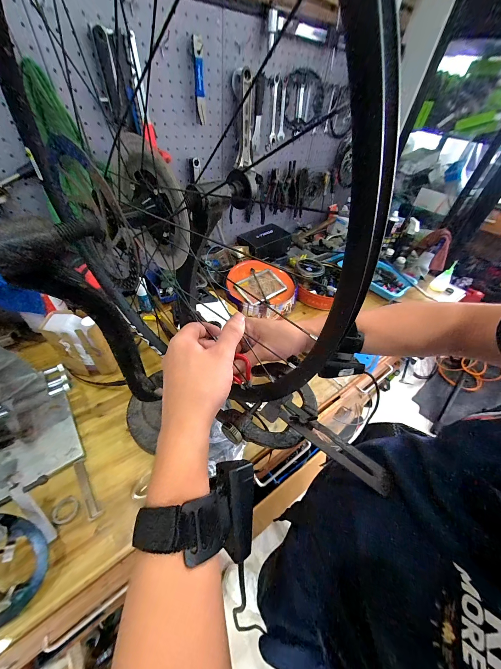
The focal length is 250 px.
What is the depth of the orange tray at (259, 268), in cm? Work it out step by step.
Endpoints: (226, 281), (295, 286)
Actual size ~ 27.8 cm
Size in the image = sqrt((295 - 226)**2 + (286 - 281)**2) = 69 px
Depth = focal length * actual size / size in the image = 250 * 27.8 / 69 = 100.7 cm
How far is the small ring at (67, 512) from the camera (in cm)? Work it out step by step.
Endpoints: (65, 497), (65, 525)
Actual size ~ 5.5 cm
Size in the image = 525 - 497 = 28 px
Depth = focal length * actual size / size in the image = 250 * 5.5 / 28 = 49.1 cm
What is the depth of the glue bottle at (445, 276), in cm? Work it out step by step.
Endpoints: (429, 289), (456, 262)
Actual size ~ 18.4 cm
Size in the image = sqrt((456 - 429)**2 + (289 - 262)**2) = 38 px
Depth = focal length * actual size / size in the image = 250 * 18.4 / 38 = 121.1 cm
